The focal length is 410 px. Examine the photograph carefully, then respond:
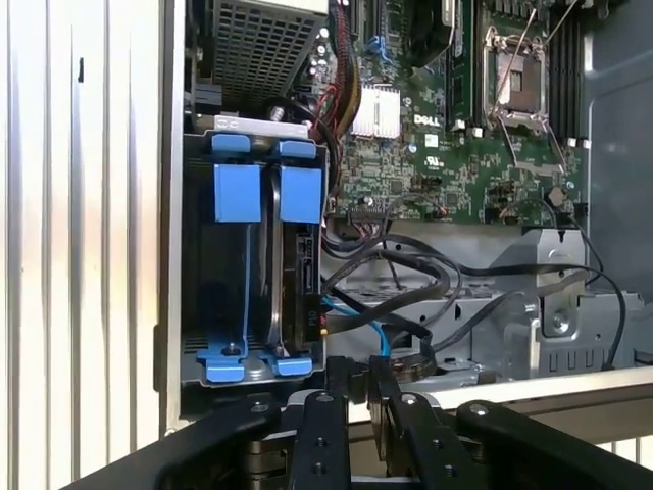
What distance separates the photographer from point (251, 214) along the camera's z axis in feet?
0.613

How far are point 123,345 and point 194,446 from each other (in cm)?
26.1

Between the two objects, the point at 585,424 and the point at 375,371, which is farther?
the point at 585,424

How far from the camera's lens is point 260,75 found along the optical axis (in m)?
0.255

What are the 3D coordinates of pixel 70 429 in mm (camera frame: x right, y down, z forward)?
(-190, 134, 298)

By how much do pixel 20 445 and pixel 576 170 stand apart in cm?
55.9

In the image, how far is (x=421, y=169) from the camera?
369mm

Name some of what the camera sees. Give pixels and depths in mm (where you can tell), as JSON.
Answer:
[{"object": "blue wire", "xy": [384, 340]}, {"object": "board", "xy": [449, 153], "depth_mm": 378}, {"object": "disk", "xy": [307, 281], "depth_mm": 198}]

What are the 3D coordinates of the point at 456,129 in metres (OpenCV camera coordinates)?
(0.120, -0.111, 0.369)

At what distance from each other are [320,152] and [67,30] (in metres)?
0.251

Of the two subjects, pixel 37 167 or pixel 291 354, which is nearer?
pixel 291 354

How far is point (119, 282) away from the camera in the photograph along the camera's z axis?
0.313 meters

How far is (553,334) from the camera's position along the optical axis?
31.3cm

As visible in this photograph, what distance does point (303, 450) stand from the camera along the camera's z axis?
0.084 meters

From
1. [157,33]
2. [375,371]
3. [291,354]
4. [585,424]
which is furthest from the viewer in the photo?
[157,33]

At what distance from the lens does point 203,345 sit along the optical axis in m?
0.227

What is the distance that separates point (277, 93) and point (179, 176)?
0.146 metres

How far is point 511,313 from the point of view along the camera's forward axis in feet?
0.827
